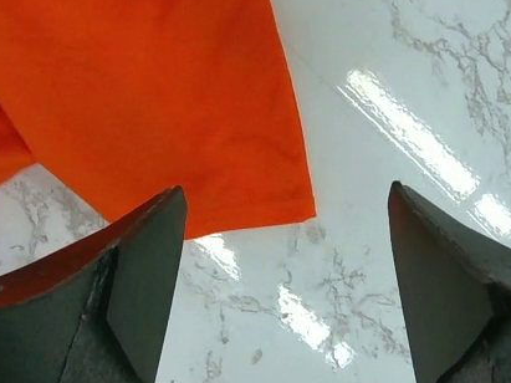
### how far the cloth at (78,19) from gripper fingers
Roughly 19.9 centimeters

